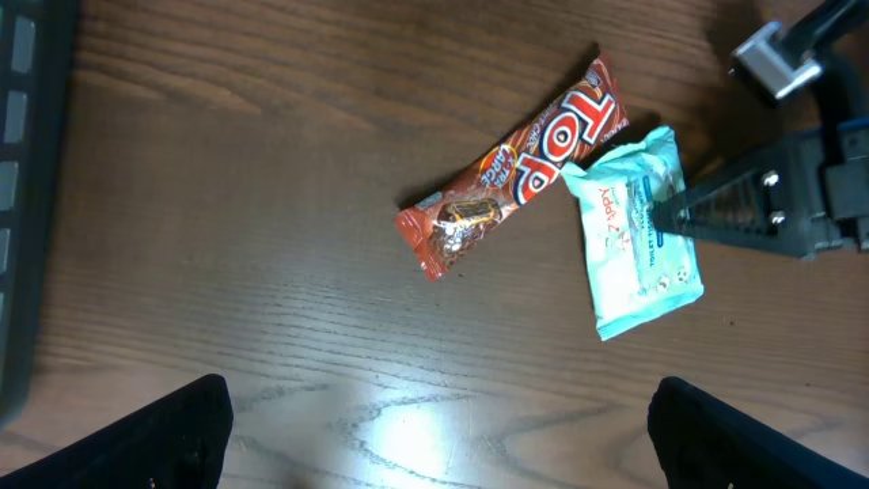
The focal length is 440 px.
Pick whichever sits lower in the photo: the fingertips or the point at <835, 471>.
The point at <835, 471> is lower in the photo.
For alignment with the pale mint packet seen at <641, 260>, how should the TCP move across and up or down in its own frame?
Go 5.3 in to the right and 2.5 in down.
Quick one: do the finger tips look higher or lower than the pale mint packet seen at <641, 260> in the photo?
The finger tips are lower in the photo.
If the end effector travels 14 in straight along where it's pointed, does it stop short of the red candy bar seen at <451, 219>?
No.
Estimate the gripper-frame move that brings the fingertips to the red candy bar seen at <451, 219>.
The TCP reaches the red candy bar seen at <451, 219> after a tool-frame translation of 0.3 in to the right, 1.4 in down and 7.5 in forward.
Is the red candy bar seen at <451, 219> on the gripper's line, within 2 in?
Yes.
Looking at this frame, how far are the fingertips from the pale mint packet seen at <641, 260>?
9.4 in in a straight line.
